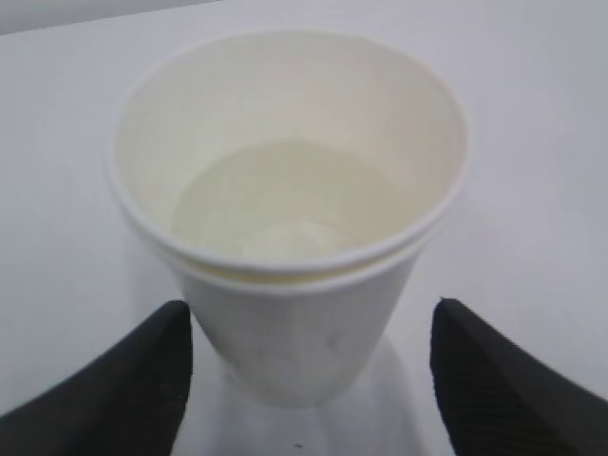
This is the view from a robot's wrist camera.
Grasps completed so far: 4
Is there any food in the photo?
No, there is no food to be seen.
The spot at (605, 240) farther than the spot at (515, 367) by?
99 millimetres
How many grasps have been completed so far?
4 grasps
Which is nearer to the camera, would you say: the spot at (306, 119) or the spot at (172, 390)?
the spot at (172, 390)
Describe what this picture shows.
A pale, empty cup stands on a light surface, with two dark gripper fingers reaching in from the bottom of the view.
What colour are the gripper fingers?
Black
